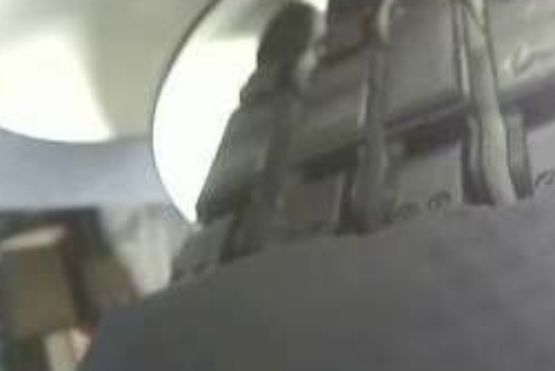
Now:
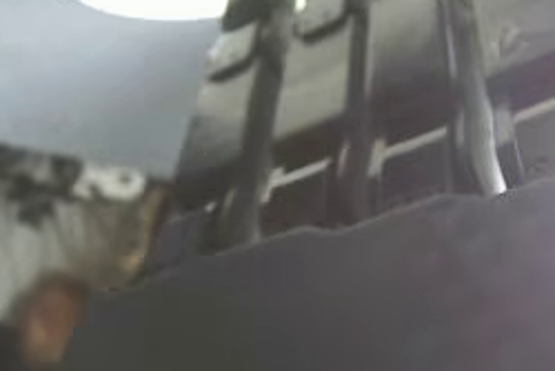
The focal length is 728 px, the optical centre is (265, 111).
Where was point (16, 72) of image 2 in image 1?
[95, 160]
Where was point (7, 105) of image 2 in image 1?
[103, 183]
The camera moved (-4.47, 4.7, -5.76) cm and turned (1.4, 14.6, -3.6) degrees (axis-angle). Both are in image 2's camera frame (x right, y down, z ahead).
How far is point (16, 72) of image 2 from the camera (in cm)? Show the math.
In image 1: (95, 160)
Lens distortion: small
Without the rotation = (95, 160) rotated by (-1.4, -14.6, 3.6) degrees = (-122, 166)
Disparity in x = -122 − 16 = -138 px
Pixels from centre = -122 − 265 = -387 px
Depth = (focal length × move right − pixels from centre × move ahead) / disparity = (728 × (-4.47) − (-387) × (-5.76)) / (-138) = (-3254.16 − 2229.12) / (-138) = -5483.28 / (-138) = 39.7 cm
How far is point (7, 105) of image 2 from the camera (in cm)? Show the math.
In image 1: (103, 183)
Lens distortion: small
Without the rotation = (103, 183) rotated by (-1.4, -14.6, 3.6) degrees = (-114, 191)
Disparity in x = -114 − 7 = -121 px
Pixels from centre = -114 − 265 = -379 px
Depth = (focal length × move right − pixels from centre × move ahead) / disparity = (728 × (-4.47) − (-379) × (-5.76)) / (-121) = (-3254.16 − 2183.04) / (-121) = -5437.2 / (-121) = 44.9 cm
